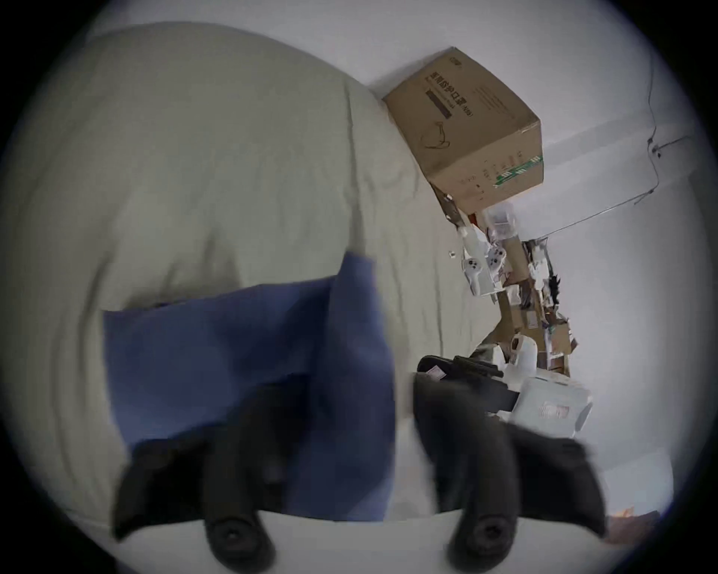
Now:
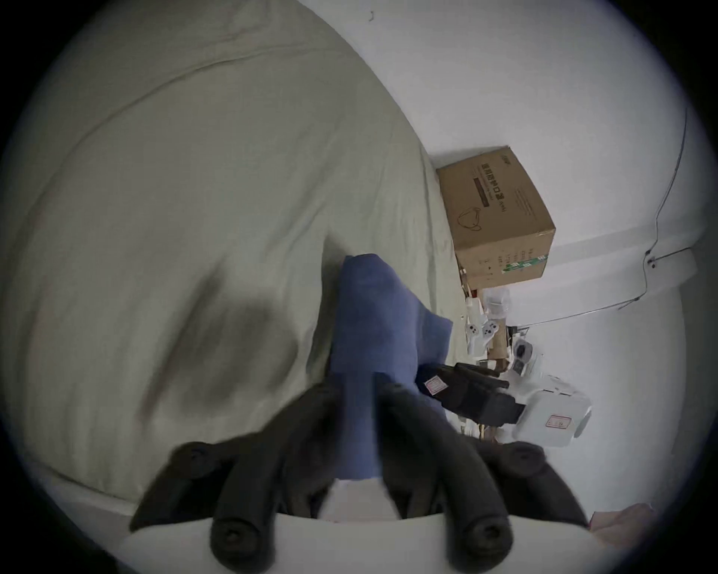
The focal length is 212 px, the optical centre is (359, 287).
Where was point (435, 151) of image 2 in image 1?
[375, 79]
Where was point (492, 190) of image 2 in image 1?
[450, 97]
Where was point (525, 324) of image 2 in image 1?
[542, 234]
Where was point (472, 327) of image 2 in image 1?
[472, 262]
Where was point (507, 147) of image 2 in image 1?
[452, 48]
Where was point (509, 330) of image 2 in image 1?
[527, 245]
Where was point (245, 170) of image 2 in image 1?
out of view
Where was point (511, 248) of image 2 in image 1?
[494, 156]
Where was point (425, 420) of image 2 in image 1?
on the gripper
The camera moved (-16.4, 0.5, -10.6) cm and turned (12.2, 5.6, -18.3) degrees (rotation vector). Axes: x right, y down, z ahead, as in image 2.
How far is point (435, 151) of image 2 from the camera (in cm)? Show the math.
Same point in image 1: (375, 79)
Lens distortion: too large to triangulate
Depth ≈ 100.0 cm
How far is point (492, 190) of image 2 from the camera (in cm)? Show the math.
Same point in image 1: (450, 97)
Lens distortion: too large to triangulate
Depth ≈ 85.6 cm
